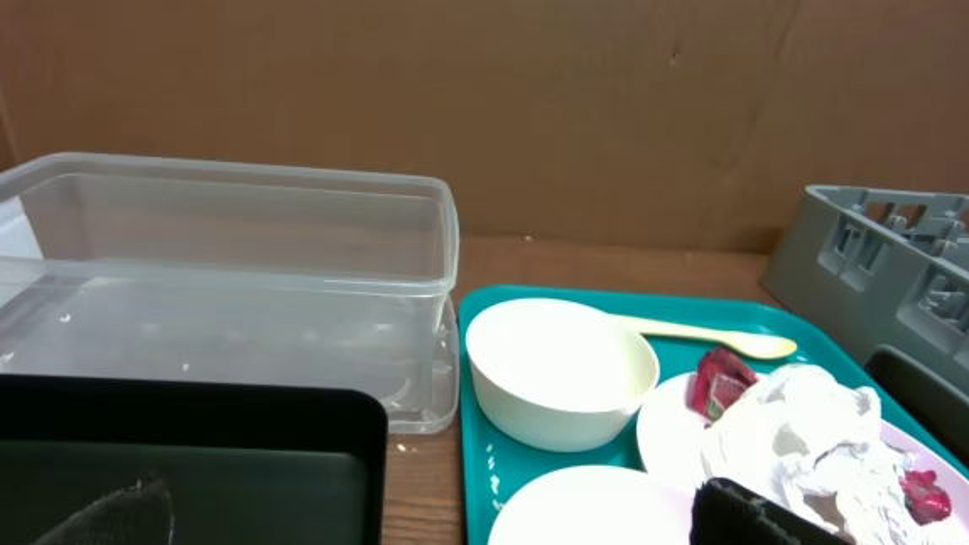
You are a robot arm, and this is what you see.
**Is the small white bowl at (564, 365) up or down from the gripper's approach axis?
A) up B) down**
B)

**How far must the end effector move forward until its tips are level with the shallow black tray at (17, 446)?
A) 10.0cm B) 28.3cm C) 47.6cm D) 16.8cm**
D)

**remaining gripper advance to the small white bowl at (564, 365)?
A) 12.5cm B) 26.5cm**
B)

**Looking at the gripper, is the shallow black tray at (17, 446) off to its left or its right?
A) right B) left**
B)

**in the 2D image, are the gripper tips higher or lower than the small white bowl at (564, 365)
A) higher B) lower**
B)

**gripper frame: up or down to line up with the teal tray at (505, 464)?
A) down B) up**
A)

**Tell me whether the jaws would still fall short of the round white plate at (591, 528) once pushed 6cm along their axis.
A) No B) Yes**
B)

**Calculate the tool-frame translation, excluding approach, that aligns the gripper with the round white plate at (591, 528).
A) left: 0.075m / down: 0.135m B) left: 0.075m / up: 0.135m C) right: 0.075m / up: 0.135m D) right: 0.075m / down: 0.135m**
D)

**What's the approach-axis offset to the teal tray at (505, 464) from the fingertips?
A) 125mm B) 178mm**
B)

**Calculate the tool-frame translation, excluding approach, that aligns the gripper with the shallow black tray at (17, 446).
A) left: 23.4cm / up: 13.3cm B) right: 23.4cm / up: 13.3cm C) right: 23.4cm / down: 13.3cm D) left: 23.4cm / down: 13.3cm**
D)

